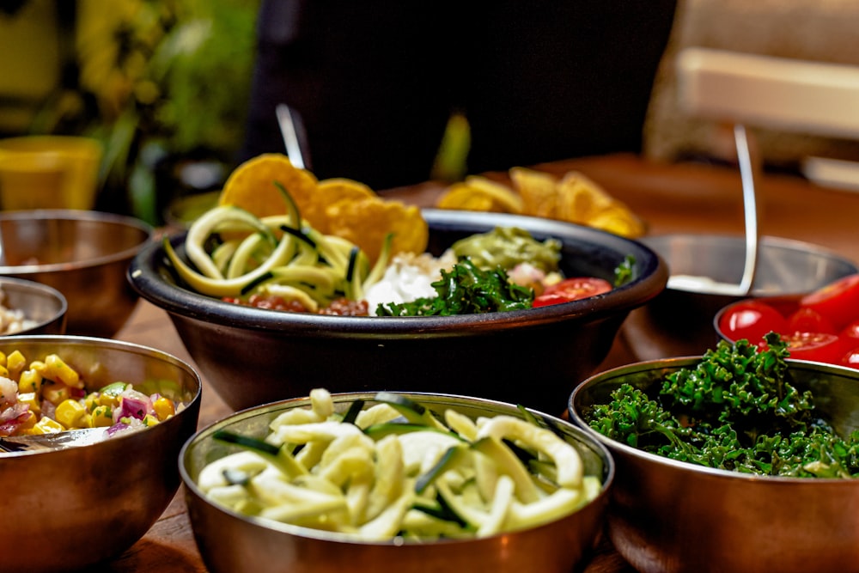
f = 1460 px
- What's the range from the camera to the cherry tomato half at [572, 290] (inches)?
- 26.1 inches.
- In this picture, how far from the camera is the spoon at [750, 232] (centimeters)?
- It's 75.1 centimeters away.
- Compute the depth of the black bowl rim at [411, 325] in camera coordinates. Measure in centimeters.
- The depth is 53.8 centimeters.
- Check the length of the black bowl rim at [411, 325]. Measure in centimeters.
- It comes to about 20.0 centimeters.
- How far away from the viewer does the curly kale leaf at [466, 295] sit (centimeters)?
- Looks like 58.3 centimeters.
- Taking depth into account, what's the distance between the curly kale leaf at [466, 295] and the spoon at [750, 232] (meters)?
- The distance is about 0.228 meters.
